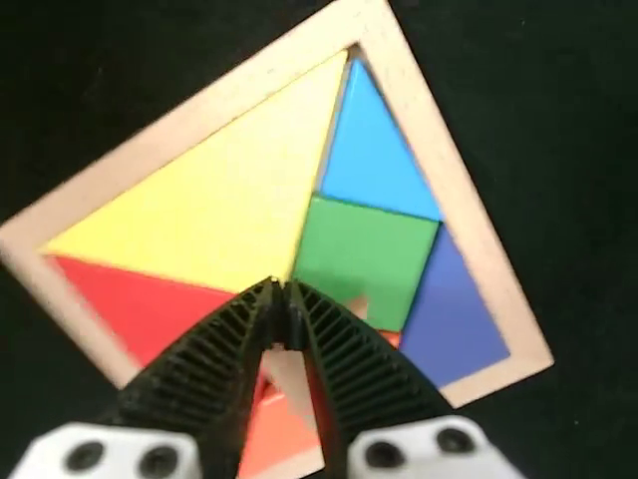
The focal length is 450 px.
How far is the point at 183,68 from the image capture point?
0.12 metres

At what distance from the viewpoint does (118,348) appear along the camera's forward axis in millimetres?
140

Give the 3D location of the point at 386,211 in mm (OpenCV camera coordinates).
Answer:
(20, -6, 124)

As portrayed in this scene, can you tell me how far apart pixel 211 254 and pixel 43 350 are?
6.5cm

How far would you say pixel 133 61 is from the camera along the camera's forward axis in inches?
4.52

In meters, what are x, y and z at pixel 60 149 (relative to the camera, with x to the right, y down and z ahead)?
(-0.068, -0.022, 0.122)

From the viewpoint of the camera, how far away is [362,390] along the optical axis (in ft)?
0.29

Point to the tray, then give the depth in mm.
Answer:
(199, 127), 118 mm

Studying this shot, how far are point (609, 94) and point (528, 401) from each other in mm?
101

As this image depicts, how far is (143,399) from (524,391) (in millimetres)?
126

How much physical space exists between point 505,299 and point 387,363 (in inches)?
2.19

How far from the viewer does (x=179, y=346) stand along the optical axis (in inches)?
3.93

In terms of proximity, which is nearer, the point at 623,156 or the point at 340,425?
the point at 340,425

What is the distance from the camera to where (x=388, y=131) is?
11.8 cm

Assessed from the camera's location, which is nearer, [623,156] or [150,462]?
[150,462]

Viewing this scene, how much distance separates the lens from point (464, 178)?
0.401ft

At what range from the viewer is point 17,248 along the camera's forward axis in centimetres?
12.8

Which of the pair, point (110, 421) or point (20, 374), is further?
point (20, 374)
